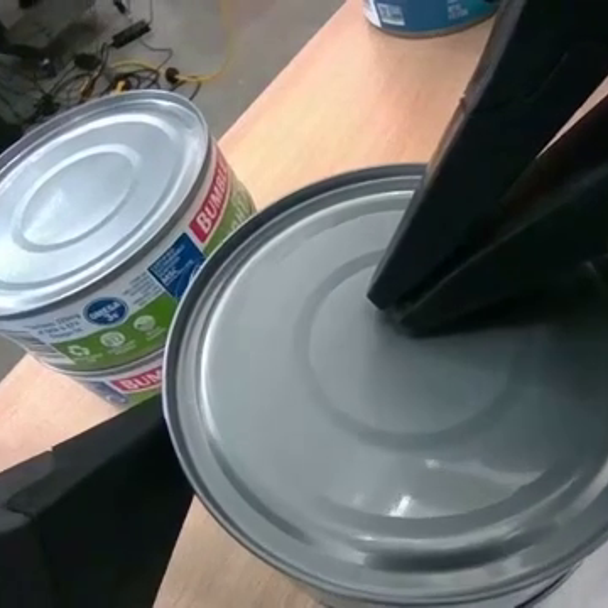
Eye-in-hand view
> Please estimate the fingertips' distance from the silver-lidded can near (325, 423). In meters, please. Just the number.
0.023
